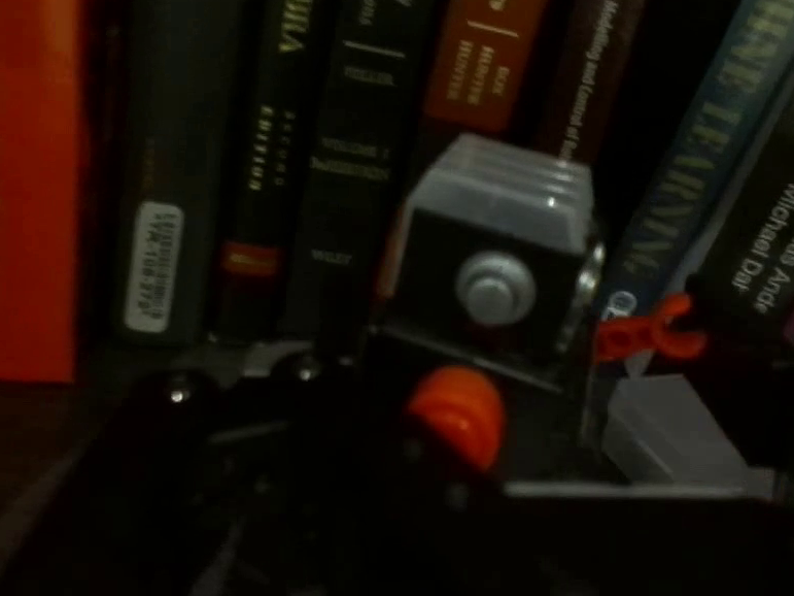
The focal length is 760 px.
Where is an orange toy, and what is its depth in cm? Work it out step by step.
Position in the image: (457, 415)
Endpoints: (425, 376), (502, 440)
Apparent size = √((502 - 425)² + (440 - 376)²) = 100 px
Actual size ≈ 1.5 cm
Distance = focal length × actual size / apparent size = 760 × 1.5 / 100 = 11.4 cm
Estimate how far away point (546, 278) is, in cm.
11.9
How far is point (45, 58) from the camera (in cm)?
18.6
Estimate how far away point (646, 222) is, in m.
0.25
